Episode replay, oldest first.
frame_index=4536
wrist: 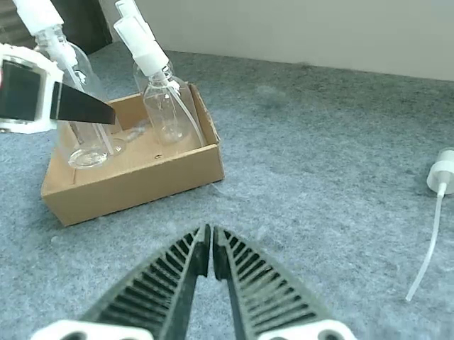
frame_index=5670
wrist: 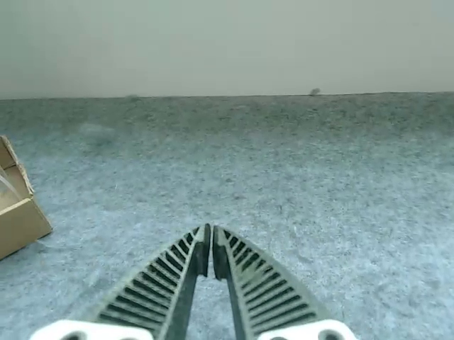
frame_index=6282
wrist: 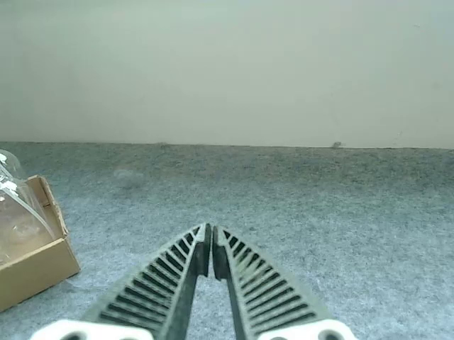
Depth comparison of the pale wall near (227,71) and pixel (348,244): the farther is the pale wall near (227,71).
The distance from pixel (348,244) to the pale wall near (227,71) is 10.8 in.
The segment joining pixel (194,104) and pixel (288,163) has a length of 6.5 in.
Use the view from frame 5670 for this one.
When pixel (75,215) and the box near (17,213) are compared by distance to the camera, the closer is the box near (17,213).
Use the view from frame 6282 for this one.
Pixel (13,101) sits 21.9 in from the camera.
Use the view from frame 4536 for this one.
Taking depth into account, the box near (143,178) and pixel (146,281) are 7.6 in apart.
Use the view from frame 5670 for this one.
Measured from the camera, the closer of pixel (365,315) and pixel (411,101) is pixel (365,315).
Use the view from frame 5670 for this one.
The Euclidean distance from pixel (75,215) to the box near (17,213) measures 2.0 in.
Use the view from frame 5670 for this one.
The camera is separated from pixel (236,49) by 16.5 in.
